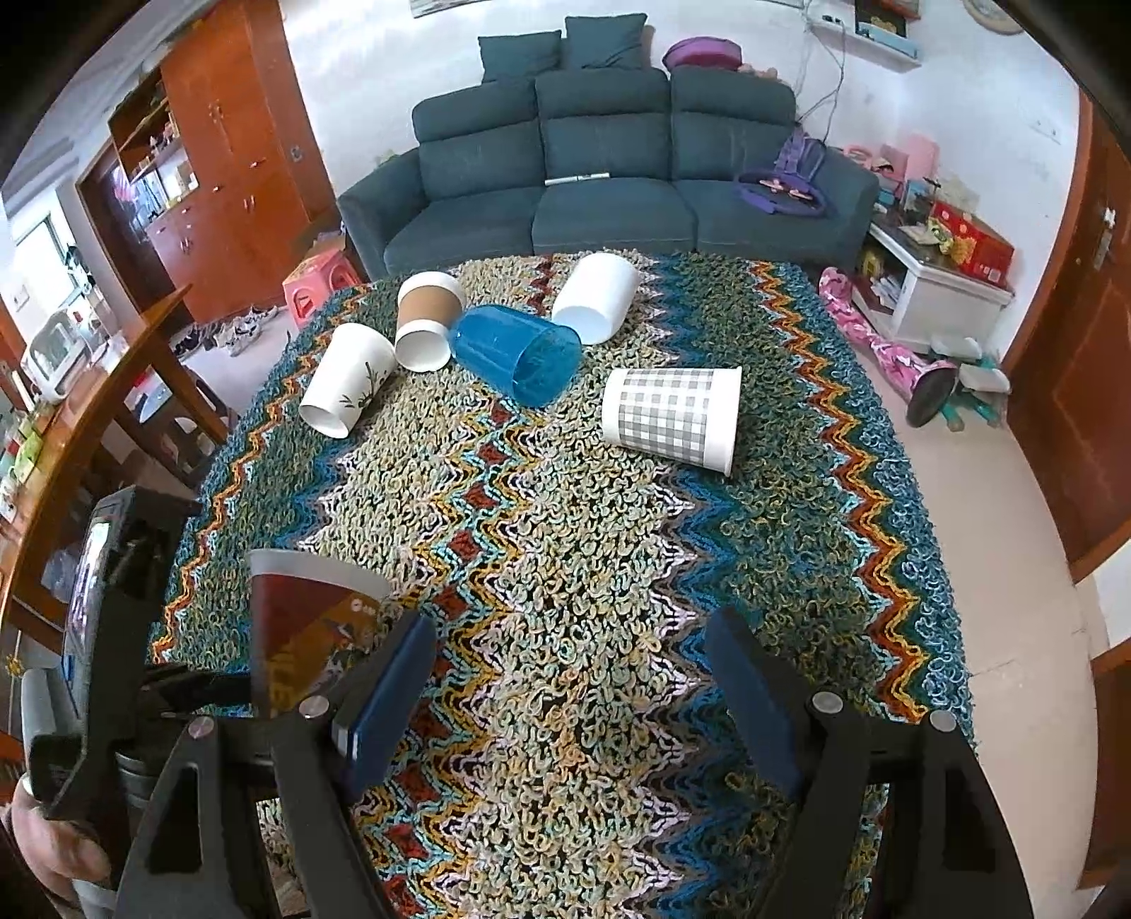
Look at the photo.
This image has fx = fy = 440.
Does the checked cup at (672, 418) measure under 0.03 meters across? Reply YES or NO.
NO

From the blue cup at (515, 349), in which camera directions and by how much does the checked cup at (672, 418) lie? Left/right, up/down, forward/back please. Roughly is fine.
right: 0.10 meters, down: 0.06 meters, back: 0.04 meters

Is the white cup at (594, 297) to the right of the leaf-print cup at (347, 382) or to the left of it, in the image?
right

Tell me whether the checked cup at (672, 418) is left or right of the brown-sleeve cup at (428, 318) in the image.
right

